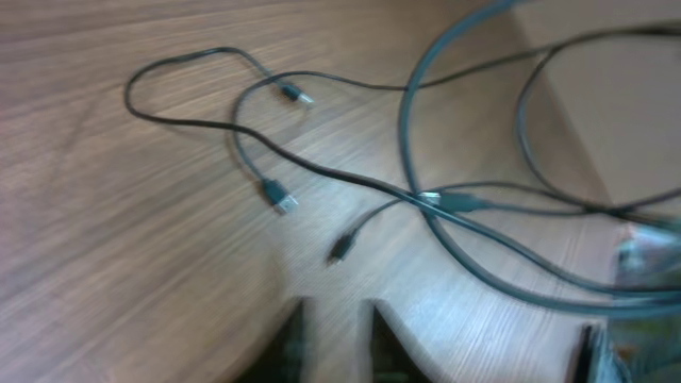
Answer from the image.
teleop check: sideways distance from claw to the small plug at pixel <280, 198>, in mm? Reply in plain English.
Measured left/right from the fingertips, the small plug at pixel <280, 198> sits 51 mm left.
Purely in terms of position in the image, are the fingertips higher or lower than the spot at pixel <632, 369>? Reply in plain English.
The fingertips are higher in the image.
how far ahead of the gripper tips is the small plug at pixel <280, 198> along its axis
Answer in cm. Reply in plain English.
The forward distance from the fingertips along the gripper's pointing direction to the small plug at pixel <280, 198> is 18.9 cm.
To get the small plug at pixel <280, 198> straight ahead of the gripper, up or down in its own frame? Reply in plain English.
In the gripper's frame, the vertical direction toward the small plug at pixel <280, 198> is down.
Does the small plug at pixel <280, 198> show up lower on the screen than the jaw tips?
No.
